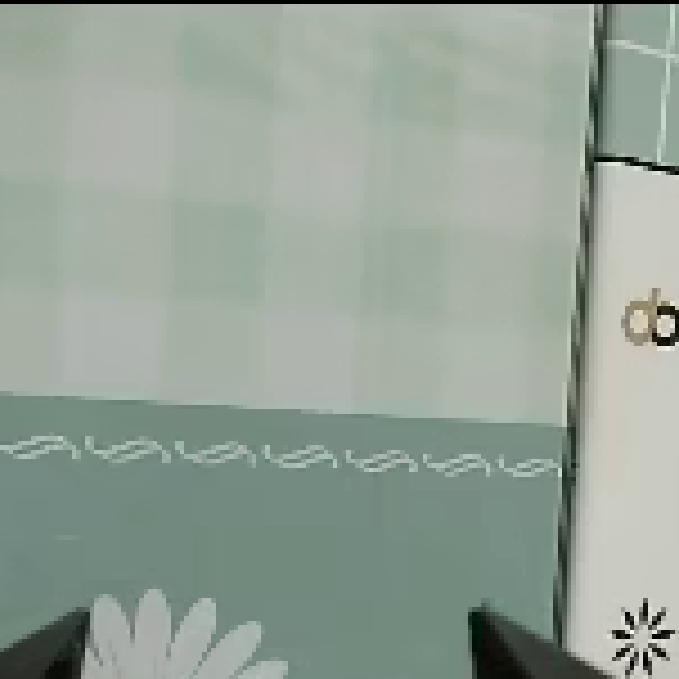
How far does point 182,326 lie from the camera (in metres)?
0.41

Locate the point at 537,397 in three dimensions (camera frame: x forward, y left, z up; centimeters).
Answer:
(47.4, -8.9, -2.7)

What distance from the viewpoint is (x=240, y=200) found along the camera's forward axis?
16.66 inches

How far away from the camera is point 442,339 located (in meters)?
0.46

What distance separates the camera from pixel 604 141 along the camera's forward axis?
0.49 m

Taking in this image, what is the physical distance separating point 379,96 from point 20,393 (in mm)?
195

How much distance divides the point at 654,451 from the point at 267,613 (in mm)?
204

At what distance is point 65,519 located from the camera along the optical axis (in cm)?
38.7

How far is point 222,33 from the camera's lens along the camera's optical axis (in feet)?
1.39

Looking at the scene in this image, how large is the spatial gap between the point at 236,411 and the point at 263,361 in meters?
0.02

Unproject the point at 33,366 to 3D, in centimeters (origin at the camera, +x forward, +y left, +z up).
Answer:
(38.8, 11.6, -1.0)

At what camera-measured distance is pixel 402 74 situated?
0.45 meters

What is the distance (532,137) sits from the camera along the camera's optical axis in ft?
1.57

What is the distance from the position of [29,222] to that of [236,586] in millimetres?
165

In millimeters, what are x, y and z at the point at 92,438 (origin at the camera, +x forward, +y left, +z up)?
(394, 96, -38)

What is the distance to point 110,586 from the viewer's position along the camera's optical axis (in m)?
0.39

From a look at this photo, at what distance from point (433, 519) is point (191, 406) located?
0.12 meters

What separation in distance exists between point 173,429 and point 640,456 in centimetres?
22.6
